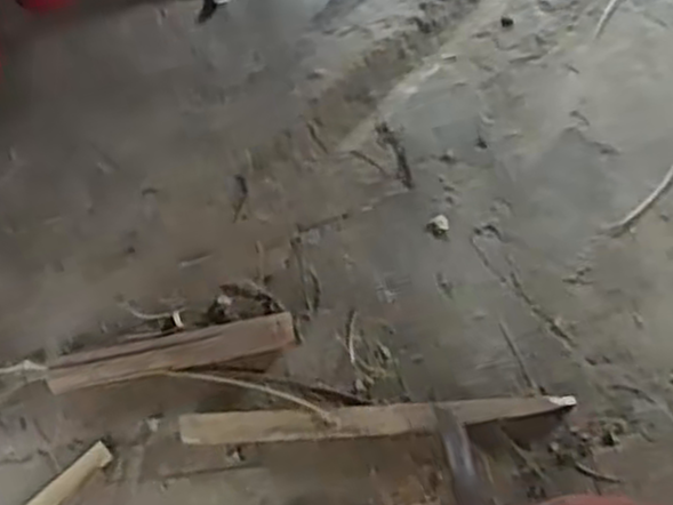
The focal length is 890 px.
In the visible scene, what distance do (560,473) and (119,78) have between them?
43.32 inches

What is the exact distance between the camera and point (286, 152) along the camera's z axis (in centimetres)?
168.0

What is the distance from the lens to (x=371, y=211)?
1678 millimetres

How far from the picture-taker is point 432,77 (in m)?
1.77

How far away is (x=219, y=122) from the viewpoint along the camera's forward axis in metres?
1.68

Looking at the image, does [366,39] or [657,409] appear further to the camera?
[366,39]

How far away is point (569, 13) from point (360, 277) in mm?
702

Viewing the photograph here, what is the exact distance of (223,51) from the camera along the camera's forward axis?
5.625ft

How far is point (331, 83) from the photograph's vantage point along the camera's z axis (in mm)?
1731

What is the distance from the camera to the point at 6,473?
1.46 meters

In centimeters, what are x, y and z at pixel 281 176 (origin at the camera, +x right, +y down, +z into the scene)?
(-10.4, -14.0, 166.9)

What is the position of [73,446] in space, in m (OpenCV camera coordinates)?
(-0.457, 0.336, 1.495)

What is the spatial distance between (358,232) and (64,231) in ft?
1.75

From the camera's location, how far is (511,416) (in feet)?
5.14

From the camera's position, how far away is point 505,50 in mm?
1817

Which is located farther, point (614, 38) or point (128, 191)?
point (614, 38)

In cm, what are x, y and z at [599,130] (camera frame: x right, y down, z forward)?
(50.0, -23.0, 176.8)

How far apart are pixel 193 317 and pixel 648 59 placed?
1011 millimetres

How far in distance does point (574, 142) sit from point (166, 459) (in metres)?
0.97

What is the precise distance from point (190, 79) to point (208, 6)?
0.499 ft

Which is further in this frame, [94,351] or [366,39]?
[366,39]
